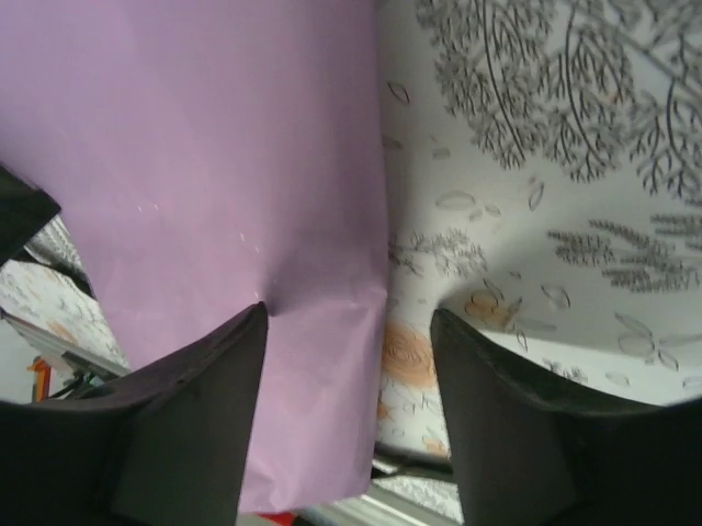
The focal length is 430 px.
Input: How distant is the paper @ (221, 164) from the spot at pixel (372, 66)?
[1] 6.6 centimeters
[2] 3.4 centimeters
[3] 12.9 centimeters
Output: 1
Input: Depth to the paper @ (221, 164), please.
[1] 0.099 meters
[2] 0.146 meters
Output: 2
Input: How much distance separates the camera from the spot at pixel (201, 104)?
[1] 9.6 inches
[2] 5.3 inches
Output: 2
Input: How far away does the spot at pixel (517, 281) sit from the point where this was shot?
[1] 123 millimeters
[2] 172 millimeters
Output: 1
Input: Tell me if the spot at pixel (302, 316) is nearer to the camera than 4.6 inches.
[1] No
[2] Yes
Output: 1
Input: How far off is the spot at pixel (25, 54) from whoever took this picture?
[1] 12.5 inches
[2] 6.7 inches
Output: 2
